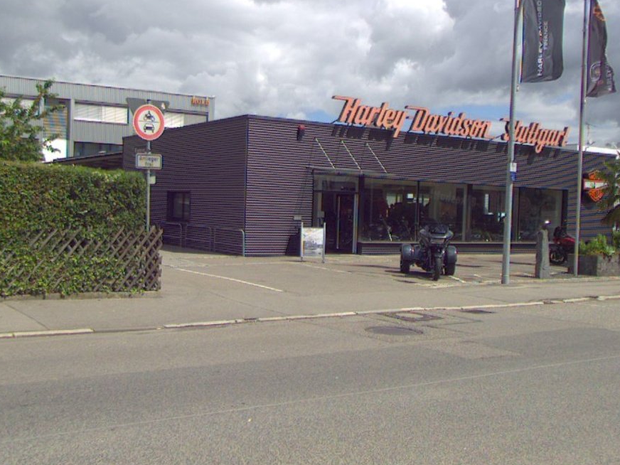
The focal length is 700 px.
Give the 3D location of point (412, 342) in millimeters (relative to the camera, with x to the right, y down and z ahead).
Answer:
(1212, 1271, 8645)

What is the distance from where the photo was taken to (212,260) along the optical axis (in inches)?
719

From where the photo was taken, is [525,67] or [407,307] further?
[525,67]

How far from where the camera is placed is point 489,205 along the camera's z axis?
38.7m

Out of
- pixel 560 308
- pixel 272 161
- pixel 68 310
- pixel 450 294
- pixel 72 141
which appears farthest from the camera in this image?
pixel 72 141

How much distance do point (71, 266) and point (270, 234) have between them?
12540mm

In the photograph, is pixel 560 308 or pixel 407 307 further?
pixel 560 308

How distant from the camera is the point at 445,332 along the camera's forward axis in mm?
9397

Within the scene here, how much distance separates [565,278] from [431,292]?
612 cm

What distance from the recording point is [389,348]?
817cm

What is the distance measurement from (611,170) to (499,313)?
15.3 meters

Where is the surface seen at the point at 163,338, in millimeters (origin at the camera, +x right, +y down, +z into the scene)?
(-1741, 1204, 8154)

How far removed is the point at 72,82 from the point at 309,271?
45.9m

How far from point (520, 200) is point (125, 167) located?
25.3 metres

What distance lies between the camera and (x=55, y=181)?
10368mm

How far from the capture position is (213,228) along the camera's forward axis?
77.8 feet

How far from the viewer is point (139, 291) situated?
444 inches

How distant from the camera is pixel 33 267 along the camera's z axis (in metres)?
10.2

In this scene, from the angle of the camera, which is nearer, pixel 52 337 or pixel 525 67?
pixel 52 337

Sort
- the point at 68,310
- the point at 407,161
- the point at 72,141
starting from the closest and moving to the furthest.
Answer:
the point at 68,310 < the point at 407,161 < the point at 72,141

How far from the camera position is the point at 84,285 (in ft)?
35.2

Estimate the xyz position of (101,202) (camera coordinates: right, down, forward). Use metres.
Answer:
(-3.33, -0.45, 10.84)

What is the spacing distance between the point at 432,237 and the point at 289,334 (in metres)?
9.55
